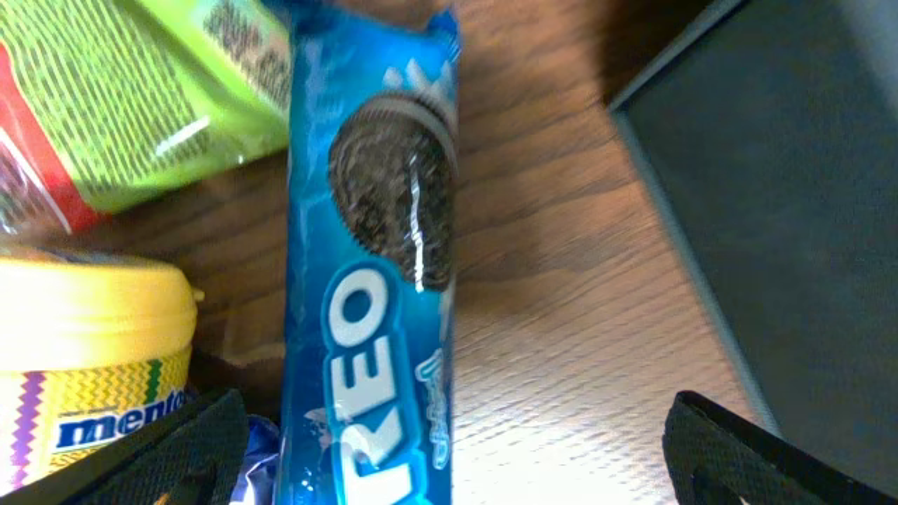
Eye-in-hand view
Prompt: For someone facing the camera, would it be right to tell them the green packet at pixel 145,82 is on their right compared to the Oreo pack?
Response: yes

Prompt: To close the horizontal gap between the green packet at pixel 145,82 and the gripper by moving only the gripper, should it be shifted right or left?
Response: left

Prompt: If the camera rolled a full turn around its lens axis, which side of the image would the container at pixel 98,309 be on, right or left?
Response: left

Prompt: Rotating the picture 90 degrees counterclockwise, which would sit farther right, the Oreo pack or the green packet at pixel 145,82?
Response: the Oreo pack

